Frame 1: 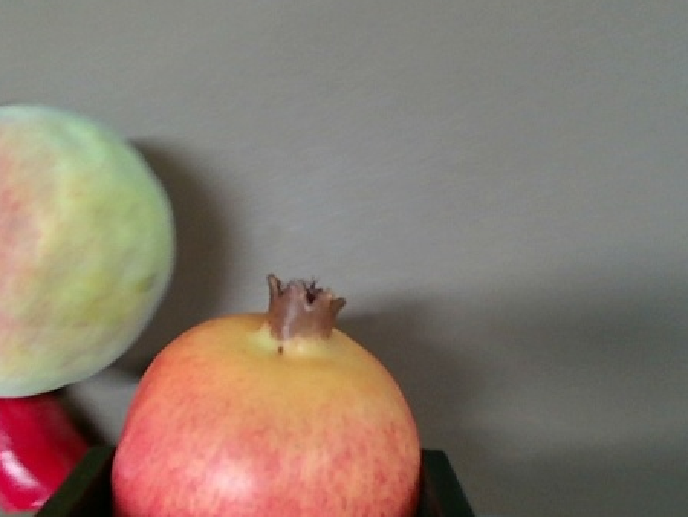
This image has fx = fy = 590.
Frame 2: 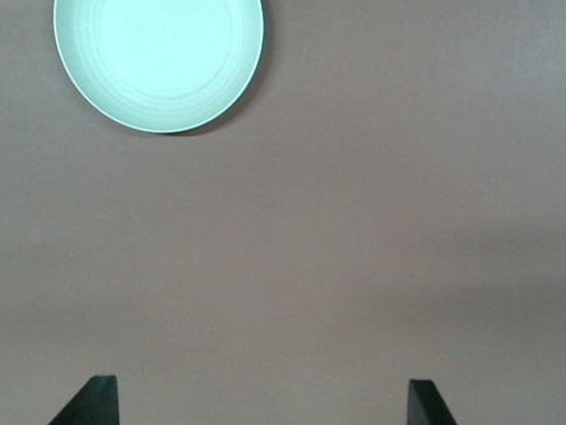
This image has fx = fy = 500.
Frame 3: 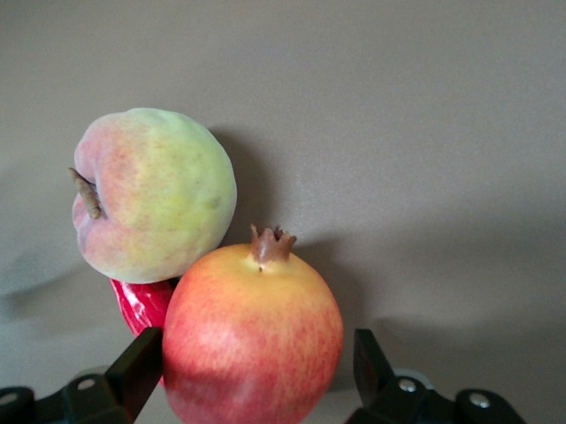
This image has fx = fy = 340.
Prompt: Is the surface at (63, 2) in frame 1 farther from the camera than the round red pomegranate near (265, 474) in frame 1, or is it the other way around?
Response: the surface at (63, 2) in frame 1

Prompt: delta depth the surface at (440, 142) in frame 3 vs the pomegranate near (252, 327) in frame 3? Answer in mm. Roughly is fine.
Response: approximately 47 mm

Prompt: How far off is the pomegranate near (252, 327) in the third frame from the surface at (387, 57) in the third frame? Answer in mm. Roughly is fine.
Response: approximately 144 mm

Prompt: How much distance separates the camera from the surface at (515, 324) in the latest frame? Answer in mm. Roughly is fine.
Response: approximately 153 mm

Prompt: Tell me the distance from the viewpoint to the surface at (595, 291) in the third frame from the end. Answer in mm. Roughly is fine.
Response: approximately 185 mm

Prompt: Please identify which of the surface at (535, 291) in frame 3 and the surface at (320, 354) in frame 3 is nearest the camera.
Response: the surface at (320, 354) in frame 3

